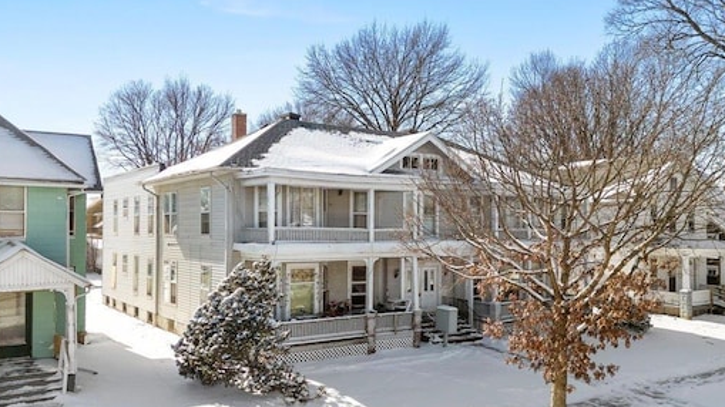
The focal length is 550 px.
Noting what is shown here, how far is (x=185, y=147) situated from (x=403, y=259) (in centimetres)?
3642

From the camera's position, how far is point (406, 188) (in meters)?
20.7

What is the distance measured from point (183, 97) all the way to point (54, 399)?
41505mm

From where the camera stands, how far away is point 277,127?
23.0 metres

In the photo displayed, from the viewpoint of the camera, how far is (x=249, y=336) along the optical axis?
14403mm

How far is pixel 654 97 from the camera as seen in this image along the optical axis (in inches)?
474

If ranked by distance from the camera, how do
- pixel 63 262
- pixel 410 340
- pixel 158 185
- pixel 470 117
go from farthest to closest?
pixel 158 185 > pixel 410 340 > pixel 63 262 > pixel 470 117

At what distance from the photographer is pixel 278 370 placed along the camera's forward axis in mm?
14309

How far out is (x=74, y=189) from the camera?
18497 millimetres

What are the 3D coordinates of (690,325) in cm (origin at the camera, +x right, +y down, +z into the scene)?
(1524, 567, 2537)

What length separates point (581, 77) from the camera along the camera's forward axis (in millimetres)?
15946

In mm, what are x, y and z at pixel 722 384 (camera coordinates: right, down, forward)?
(10710, 5396, 16132)

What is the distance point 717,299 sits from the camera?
2841 cm

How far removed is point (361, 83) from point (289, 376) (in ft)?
104

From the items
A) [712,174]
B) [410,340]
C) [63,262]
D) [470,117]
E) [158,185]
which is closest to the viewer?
[712,174]

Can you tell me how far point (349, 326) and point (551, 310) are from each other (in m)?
9.47

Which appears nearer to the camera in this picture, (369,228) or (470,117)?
(470,117)

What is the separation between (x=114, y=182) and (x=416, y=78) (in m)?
22.9

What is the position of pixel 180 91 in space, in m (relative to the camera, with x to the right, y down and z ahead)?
(-16.85, -10.32, 51.85)

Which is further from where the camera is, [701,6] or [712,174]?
[701,6]

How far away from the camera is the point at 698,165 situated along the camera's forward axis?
12.5m

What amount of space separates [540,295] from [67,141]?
19.9 m
